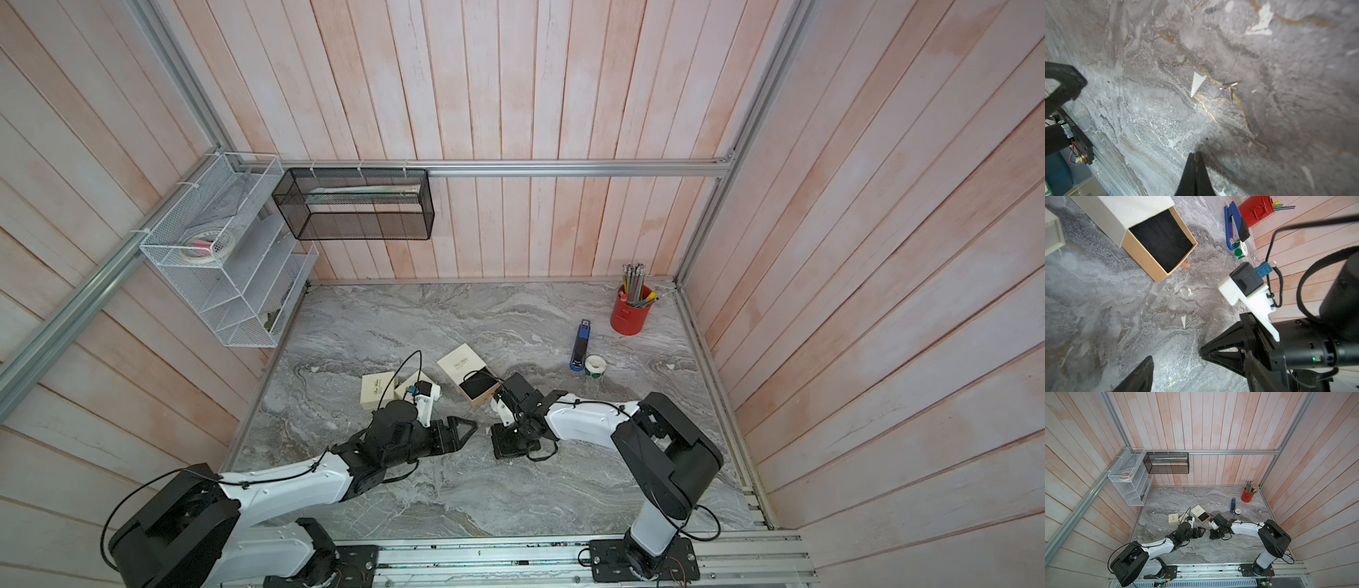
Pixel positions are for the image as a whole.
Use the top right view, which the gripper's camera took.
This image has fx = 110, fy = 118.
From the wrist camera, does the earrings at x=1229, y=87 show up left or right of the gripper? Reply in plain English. To grasp the earrings at x=1229, y=87, the jaws have to slide right.
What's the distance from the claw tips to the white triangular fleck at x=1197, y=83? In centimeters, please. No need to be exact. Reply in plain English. The white triangular fleck at x=1197, y=83 lies roughly 6 cm from the fingertips.
